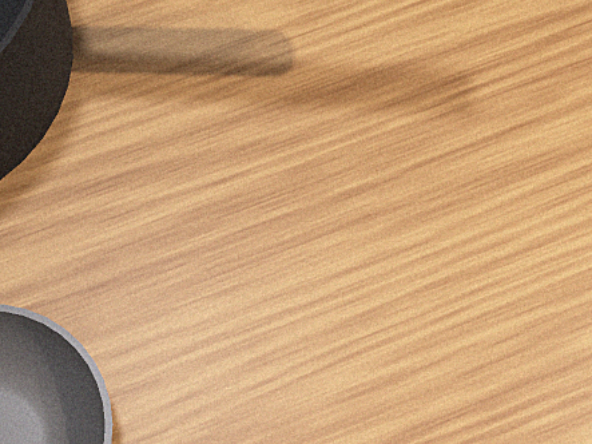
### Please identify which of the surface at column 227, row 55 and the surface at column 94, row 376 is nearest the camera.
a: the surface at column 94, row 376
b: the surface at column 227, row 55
a

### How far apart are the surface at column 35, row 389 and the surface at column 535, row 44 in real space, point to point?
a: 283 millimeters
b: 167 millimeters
a

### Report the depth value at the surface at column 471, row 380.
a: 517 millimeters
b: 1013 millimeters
a

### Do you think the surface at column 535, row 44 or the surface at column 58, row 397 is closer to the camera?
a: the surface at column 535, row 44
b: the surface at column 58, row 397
b

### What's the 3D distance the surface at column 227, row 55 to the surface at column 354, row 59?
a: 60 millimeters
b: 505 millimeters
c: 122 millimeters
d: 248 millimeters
a

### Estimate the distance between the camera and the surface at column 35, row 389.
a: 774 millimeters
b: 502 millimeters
b

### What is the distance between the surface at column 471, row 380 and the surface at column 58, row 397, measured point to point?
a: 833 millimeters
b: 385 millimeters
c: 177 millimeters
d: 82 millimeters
c

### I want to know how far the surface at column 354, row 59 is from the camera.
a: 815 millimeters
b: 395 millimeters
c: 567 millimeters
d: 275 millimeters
c

